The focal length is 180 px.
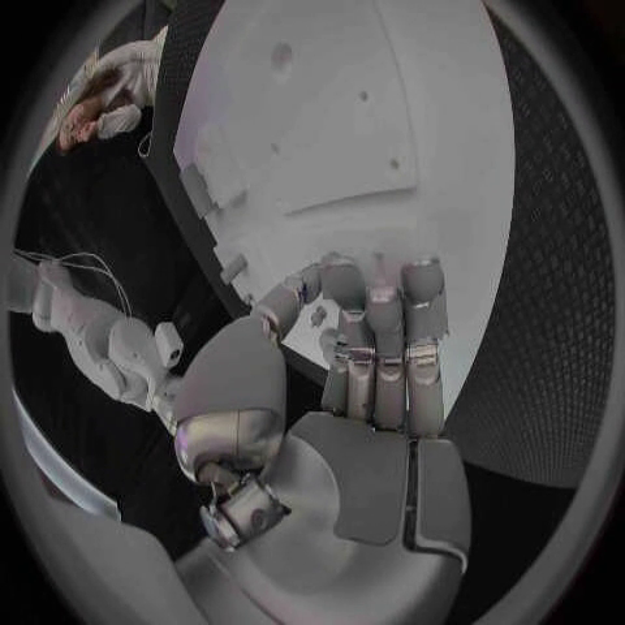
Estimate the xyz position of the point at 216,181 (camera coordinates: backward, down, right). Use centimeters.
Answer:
(-15.4, -11.4, -10.6)

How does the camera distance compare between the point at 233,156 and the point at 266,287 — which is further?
the point at 266,287

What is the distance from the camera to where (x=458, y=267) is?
0.276 feet

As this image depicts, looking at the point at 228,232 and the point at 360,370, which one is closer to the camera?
the point at 360,370

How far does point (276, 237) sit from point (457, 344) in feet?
0.589

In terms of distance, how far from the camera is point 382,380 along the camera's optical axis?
8.9cm

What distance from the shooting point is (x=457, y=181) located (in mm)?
62

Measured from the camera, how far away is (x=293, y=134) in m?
0.090

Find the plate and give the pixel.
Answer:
(391,77)

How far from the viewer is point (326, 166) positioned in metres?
0.092

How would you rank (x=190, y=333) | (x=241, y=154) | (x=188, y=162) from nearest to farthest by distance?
(x=241, y=154), (x=188, y=162), (x=190, y=333)

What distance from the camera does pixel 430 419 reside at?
70 millimetres

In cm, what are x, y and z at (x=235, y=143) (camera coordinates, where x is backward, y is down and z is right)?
(-12.3, -12.3, -7.3)

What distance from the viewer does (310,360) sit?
13.79 inches

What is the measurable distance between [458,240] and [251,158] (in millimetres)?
158

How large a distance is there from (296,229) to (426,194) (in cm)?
10.3

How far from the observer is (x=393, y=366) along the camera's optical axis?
0.287 feet
